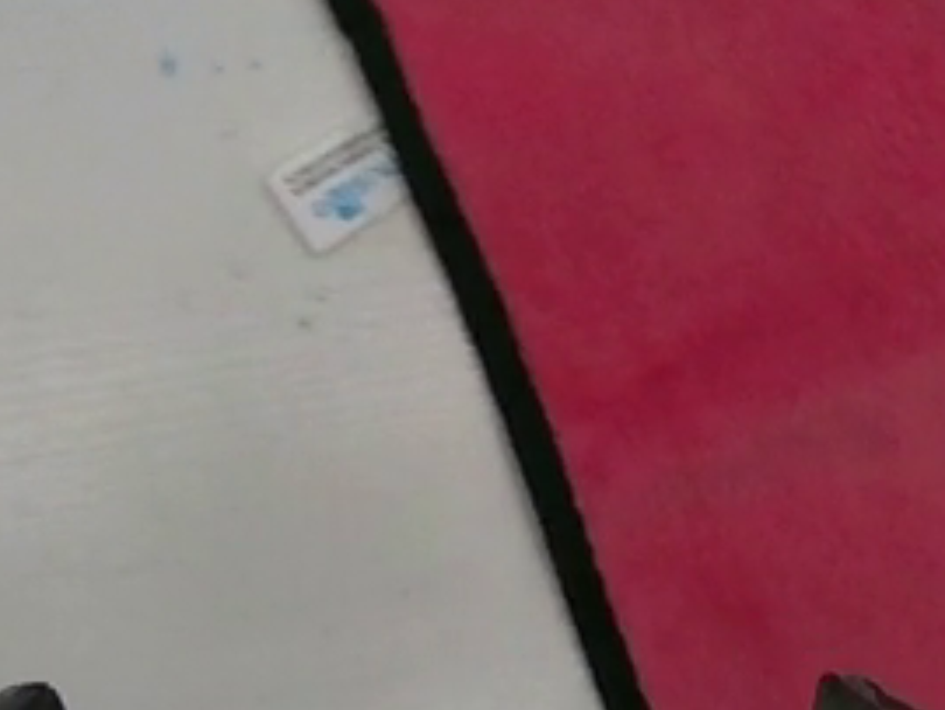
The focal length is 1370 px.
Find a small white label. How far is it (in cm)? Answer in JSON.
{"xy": [334, 194], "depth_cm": 29.8}
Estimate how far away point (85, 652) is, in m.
0.29
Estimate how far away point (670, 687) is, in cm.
30.1
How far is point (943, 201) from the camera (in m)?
0.31
